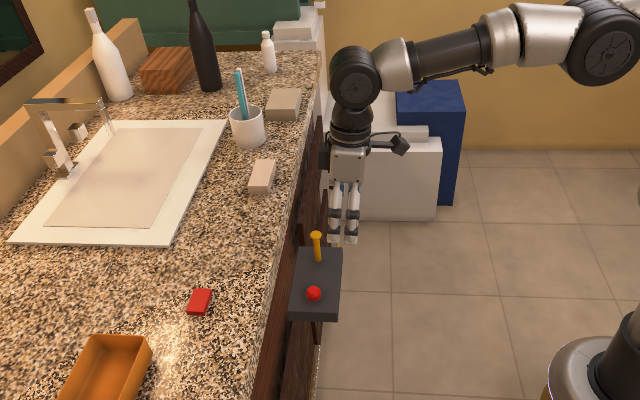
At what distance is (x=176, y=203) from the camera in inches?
44.18

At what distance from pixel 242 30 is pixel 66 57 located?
0.767 m

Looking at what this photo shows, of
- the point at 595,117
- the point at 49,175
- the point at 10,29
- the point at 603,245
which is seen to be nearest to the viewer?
the point at 49,175

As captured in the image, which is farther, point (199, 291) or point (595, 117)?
point (595, 117)

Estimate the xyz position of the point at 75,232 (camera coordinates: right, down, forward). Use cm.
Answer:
(-55.0, 7.3, 106.8)

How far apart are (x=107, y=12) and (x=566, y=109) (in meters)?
2.339

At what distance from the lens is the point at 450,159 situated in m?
2.249

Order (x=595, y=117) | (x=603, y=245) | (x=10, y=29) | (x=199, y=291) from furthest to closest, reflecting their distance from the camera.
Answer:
1. (x=595, y=117)
2. (x=603, y=245)
3. (x=10, y=29)
4. (x=199, y=291)

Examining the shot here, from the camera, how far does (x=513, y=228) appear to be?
2282 mm

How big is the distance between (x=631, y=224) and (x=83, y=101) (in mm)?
2352

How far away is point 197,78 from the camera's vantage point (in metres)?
1.662

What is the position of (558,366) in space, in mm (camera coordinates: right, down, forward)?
(671, 469, 1336)

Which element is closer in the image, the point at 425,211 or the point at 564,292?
the point at 564,292

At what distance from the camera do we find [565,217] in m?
2.315

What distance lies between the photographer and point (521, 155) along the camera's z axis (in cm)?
272.1

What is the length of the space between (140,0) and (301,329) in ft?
5.086

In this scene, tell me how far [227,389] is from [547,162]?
241.8cm

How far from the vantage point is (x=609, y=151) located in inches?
106.04

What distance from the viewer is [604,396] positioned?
1.231 meters

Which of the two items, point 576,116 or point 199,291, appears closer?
point 199,291

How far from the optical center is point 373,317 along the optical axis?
1949 mm

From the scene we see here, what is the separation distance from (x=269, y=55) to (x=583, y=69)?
1149 mm

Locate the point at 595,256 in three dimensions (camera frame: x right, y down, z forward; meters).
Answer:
(1.227, 0.252, 2.115)
